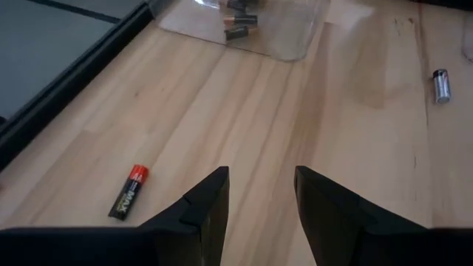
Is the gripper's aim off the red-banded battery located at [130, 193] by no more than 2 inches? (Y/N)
N
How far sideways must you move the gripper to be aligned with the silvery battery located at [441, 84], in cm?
right: 23.1 centimetres
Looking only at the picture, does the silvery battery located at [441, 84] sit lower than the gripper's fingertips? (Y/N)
N
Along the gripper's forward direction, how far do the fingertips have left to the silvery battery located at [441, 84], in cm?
approx. 18.9 centimetres
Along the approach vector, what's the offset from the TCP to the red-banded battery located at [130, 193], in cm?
approx. 7.7 centimetres
